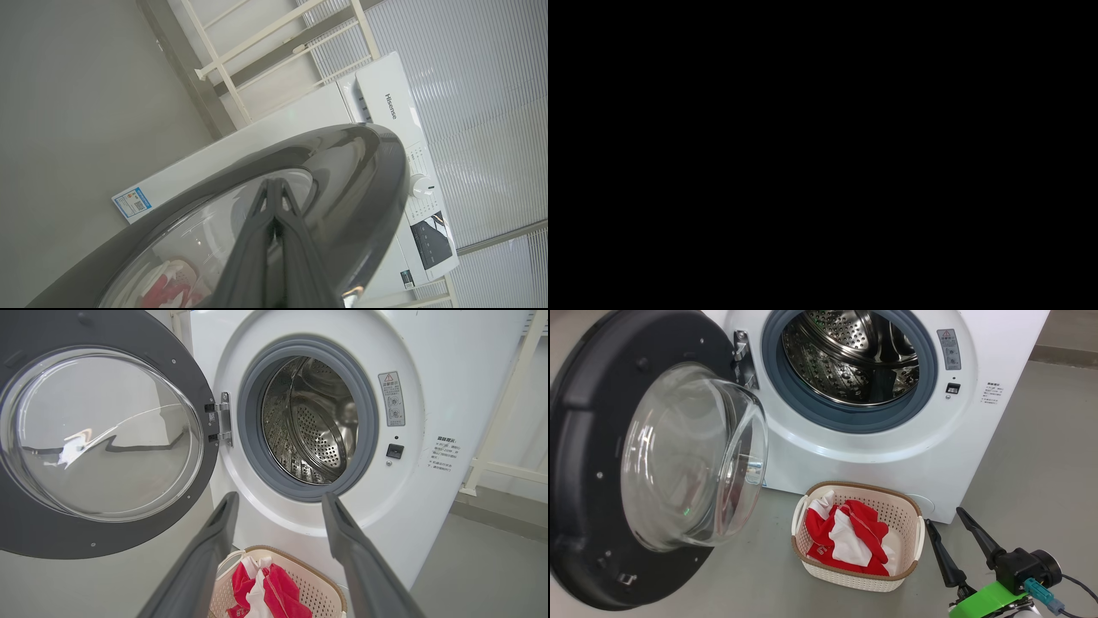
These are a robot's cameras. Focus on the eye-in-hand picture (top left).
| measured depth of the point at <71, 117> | 0.569 m |
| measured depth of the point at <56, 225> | 0.463 m |
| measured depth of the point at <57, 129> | 0.524 m |
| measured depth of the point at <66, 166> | 0.524 m |
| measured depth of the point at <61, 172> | 0.509 m |
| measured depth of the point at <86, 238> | 0.516 m |
